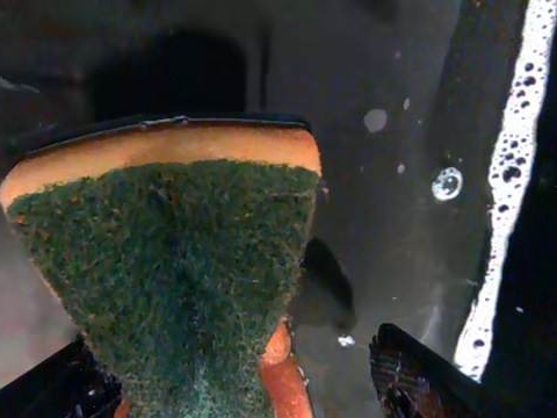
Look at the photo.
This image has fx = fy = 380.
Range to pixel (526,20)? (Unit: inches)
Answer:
In camera coordinates, pixel (526,20) has a depth of 3.7 inches.
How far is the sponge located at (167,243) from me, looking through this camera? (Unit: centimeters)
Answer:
In this image, the depth of the sponge located at (167,243) is roughly 6.0 centimeters.
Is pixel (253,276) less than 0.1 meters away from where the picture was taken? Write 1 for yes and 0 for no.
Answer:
1
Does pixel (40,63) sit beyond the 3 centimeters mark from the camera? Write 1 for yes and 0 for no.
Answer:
1
